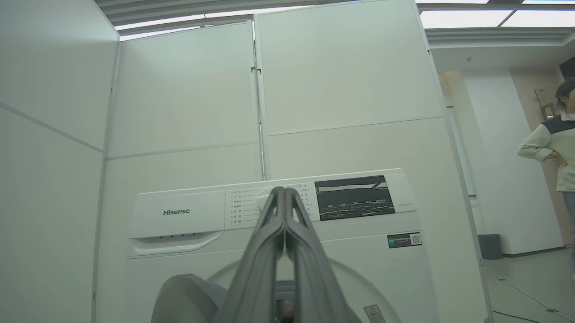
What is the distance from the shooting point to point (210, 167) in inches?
37.01

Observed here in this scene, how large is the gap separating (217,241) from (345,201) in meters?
0.244

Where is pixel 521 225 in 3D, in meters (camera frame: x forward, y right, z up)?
(2.581, 2.873, -0.657)

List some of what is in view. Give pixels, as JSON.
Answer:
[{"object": "person", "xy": [552, 143]}]

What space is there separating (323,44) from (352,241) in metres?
0.965

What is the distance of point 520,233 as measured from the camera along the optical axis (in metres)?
2.587

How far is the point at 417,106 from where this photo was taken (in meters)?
0.943

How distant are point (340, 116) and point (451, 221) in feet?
2.179

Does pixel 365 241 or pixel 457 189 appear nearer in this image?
pixel 365 241

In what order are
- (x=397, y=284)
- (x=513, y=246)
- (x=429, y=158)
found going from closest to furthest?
1. (x=397, y=284)
2. (x=429, y=158)
3. (x=513, y=246)

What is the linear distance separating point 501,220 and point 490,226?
16.0 cm

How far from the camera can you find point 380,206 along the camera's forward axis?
40.8cm

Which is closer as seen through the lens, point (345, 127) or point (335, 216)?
point (335, 216)

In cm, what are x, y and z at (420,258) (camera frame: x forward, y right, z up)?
(39.5, 24.1, -15.7)

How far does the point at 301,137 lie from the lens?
947 mm

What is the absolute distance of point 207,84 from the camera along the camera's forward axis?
3.362 ft

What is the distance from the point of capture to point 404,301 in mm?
381

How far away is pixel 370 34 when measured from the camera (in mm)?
1013
